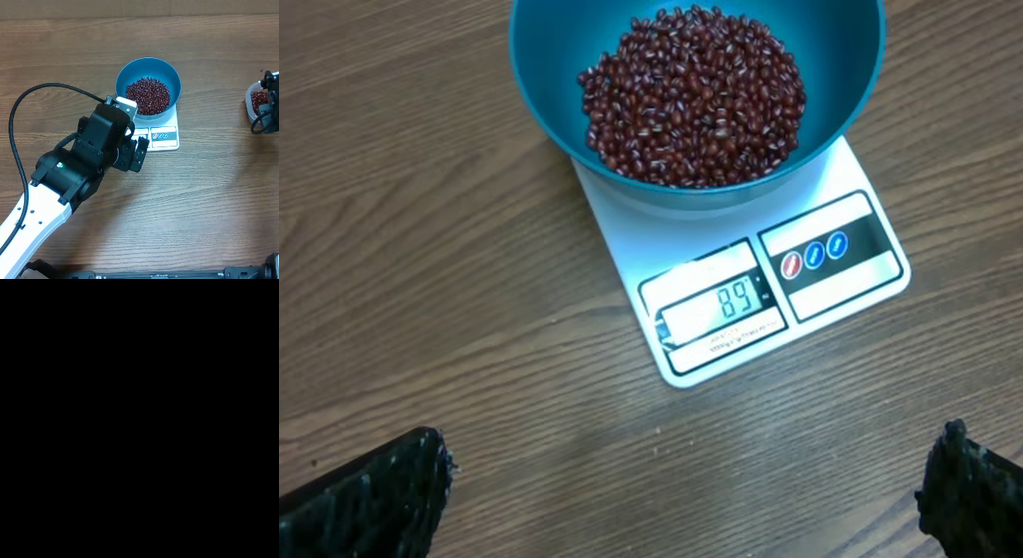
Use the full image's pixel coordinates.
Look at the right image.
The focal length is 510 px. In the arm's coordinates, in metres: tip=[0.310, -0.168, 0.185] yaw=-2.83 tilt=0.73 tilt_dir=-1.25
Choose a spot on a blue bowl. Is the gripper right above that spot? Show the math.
Blue bowl: pixel (697, 78)
Where the gripper would land: (695, 433)
Error right in the picture ≈ 0.000 m
Error up in the picture ≈ 0.187 m
Picture right, in the arm's axes = (cos(yaw), sin(yaw)) = (cos(-2.83), sin(-2.83)) = (-0.952, -0.307)
Picture up, in the arm's axes = (-sin(yaw), cos(yaw)) = (0.307, -0.952)
Move = error right × picture right + error up × picture up = 0.000 × (-0.952, -0.307) + 0.187 × (0.307, -0.952) = (0.057, -0.178) m
Target = tip + move = (0.310, -0.168) + (0.057, -0.178) = (0.367, -0.346) m
Distance to move = √(0.057² + (-0.178)²) = 0.187 m
Lined up (within 0.02 m)? 0.187 ≥ 0.02, so no
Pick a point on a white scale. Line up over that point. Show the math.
White scale: pixel (755, 269)
Where the gripper would land: (695, 433)
Error right in the picture ≈ 0.034 m
Error up in the picture ≈ 0.088 m
Picture right, in the arm's axes = (cos(yaw), sin(yaw)) = (cos(-2.83), sin(-2.83)) = (-0.952, -0.307)
Picture up, in the arm's axes = (-sin(yaw), cos(yaw)) = (0.307, -0.952)
Move = error right × picture right + error up × picture up = 0.034 × (-0.952, -0.307) + 0.088 × (0.307, -0.952) = (-0.005, -0.094) m
Target = tip + move = (0.310, -0.168) + (-0.005, -0.094) = (0.305, -0.262) m
Distance to move = √((-0.005)² + (-0.094)²) = 0.094 m
Lined up before the move (within 0.02 m)? 0.094 ≥ 0.02, so no
